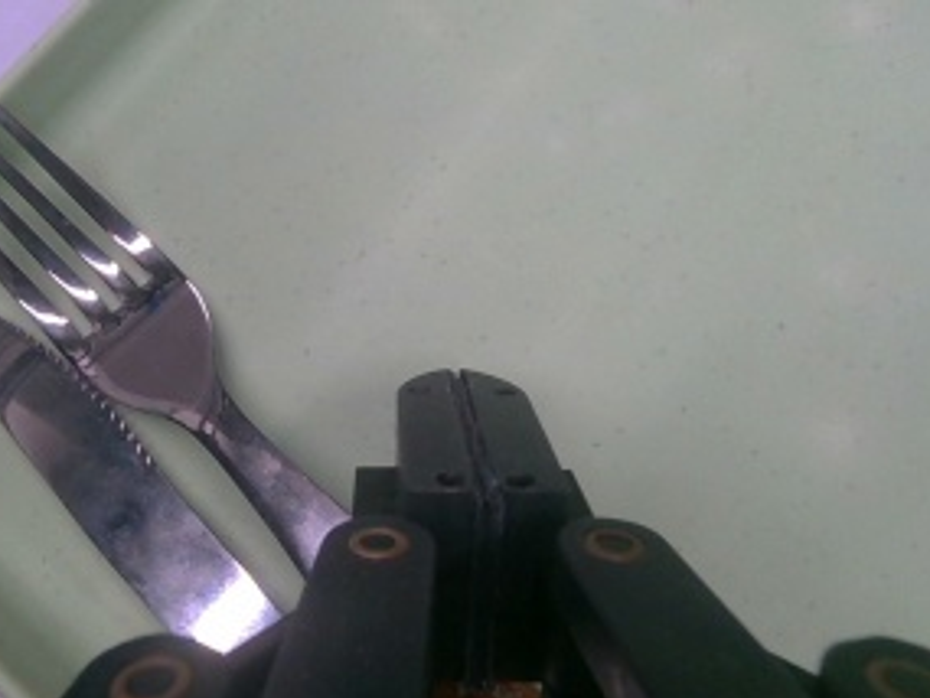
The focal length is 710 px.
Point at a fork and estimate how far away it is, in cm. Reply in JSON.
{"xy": [138, 350], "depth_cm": 12.0}
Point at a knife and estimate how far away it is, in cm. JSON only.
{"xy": [200, 595], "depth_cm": 10.9}
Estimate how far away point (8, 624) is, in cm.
10.7
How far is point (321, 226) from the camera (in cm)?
12.5
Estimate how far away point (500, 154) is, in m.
0.126
